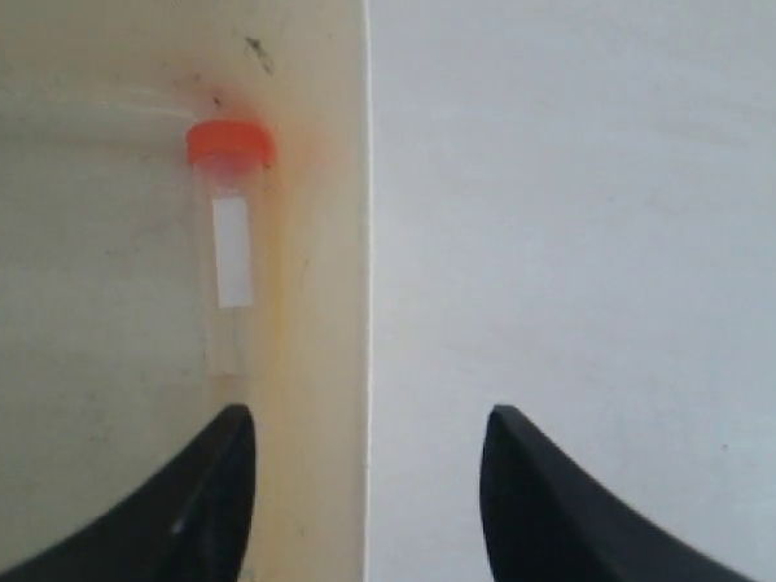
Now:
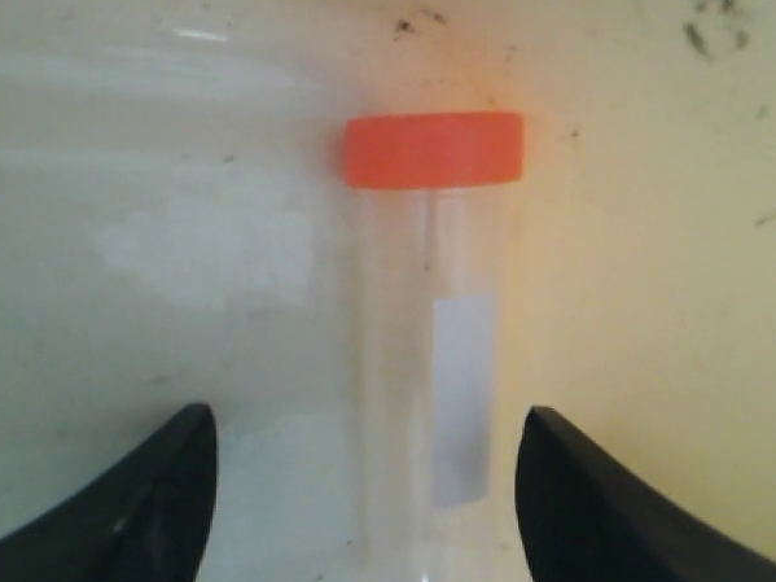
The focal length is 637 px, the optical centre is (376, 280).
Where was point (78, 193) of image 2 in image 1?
[96, 187]
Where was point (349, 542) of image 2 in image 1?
[210, 363]
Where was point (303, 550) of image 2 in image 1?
[185, 363]
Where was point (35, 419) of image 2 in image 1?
[67, 275]
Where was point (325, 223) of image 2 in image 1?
[202, 204]
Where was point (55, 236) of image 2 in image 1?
[85, 203]
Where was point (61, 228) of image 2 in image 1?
[88, 200]
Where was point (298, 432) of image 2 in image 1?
[185, 301]
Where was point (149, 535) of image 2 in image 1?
on the gripper
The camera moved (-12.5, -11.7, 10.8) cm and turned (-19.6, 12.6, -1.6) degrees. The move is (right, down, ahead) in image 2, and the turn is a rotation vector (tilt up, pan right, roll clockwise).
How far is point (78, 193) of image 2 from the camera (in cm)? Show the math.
In image 1: (96, 187)
Lens distortion: small
Corrected for the turn = (96, 187) rotated by (19.6, -12.6, 1.6) degrees = (-141, -106)
Disparity in y = -106 - 193 = -299 px
Pixels from centre = -106 - 280 = -386 px
Depth = (focal length · move down - pixels from centre · move ahead) / disparity = (637 · (-11.7) - (-386) · 10.8) / (-299) = (-7452.9 - (-4168.8)) / (-299) = -3284.1 / (-299) = 11.0 cm
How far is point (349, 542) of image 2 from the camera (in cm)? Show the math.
In image 1: (210, 363)
Lens distortion: small
Corrected for the turn = (210, 363) rotated by (19.6, -12.6, 1.6) degrees = (44, 132)
Disparity in y = 132 - 542 = -410 px
Pixels from centre = 132 - 280 = -148 px
Depth = (focal length · move down - pixels from centre · move ahead) / disparity = (637 · (-11.7) - (-148) · 10.8) / (-410) = (-7452.9 - (-1598.4)) / (-410) = -5854.5 / (-410) = 14.3 cm
